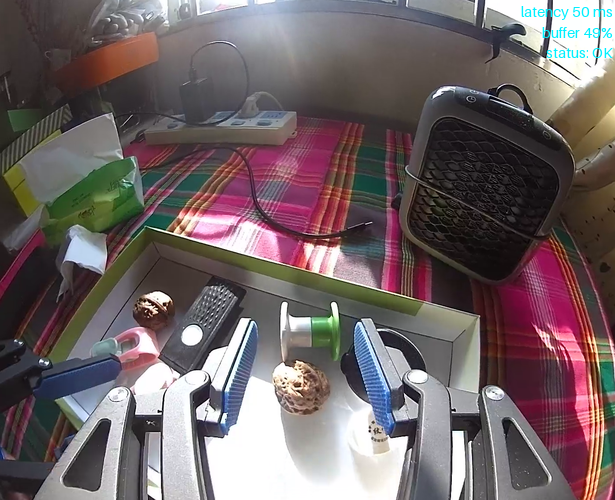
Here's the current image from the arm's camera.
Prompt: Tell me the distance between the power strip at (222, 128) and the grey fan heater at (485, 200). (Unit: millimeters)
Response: 332

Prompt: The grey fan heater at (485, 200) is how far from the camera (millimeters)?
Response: 144

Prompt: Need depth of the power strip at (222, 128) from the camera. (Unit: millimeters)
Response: 337

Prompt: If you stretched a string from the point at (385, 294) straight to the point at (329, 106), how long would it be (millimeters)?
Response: 419

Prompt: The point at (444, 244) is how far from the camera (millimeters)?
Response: 180

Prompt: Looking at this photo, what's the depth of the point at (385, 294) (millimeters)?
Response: 141

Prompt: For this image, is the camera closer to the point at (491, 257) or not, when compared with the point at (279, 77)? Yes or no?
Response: Yes

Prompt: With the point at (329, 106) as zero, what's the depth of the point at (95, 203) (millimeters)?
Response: -239

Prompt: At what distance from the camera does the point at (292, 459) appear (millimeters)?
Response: 110

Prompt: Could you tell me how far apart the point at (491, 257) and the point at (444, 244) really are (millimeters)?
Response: 38

